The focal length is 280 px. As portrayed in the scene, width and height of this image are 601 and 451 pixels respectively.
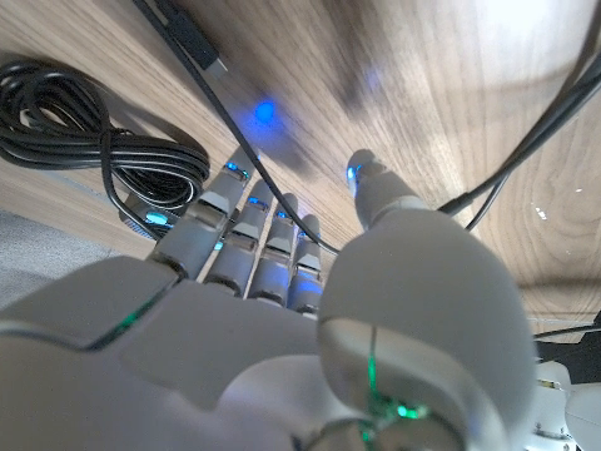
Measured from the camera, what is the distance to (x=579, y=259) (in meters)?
0.238

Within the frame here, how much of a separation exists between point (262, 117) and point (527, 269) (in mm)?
302

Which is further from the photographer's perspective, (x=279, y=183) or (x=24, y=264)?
(x=24, y=264)

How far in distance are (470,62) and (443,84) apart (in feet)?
0.043

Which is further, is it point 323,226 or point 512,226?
point 323,226

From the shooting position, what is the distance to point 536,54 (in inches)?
4.25

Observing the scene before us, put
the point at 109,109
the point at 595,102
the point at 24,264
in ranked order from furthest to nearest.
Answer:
the point at 24,264 > the point at 109,109 > the point at 595,102

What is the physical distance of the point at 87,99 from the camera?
0.173m

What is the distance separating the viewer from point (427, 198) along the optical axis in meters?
0.207

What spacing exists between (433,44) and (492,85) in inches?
1.37

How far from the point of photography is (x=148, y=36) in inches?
5.58

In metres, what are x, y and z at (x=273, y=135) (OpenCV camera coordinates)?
(-0.017, -0.053, 0.182)

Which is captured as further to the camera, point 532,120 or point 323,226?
point 323,226

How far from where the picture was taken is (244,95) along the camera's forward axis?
0.159 meters

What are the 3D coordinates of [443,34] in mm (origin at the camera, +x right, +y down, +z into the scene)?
(58, -71, 110)

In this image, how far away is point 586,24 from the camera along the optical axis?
96 mm

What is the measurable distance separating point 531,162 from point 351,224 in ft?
0.485

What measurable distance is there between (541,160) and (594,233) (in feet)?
0.357

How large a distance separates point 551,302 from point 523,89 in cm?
35.3

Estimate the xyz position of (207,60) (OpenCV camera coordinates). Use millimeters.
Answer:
(-44, -72, 137)

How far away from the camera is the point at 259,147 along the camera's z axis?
0.195 m

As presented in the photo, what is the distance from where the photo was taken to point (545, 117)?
128 millimetres

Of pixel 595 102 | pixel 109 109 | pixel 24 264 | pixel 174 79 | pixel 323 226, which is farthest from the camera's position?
pixel 24 264
